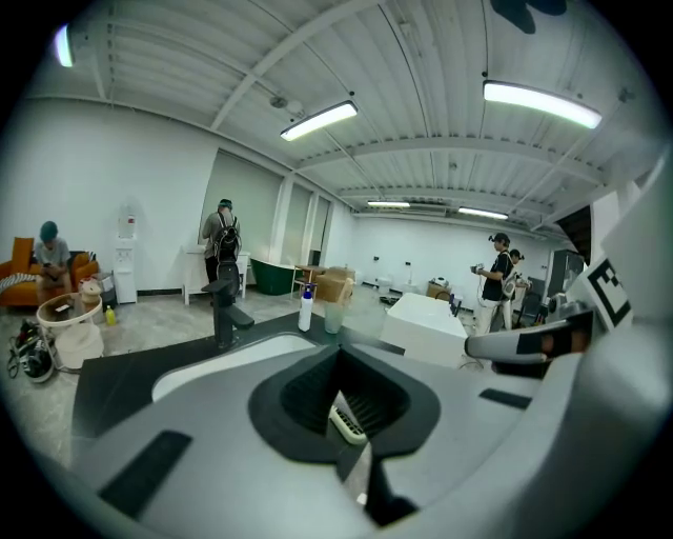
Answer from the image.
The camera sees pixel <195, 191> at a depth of 5.9 feet.
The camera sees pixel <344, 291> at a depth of 1.9 feet.
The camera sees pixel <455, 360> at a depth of 3.3 feet.
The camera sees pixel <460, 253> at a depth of 12.3 feet.
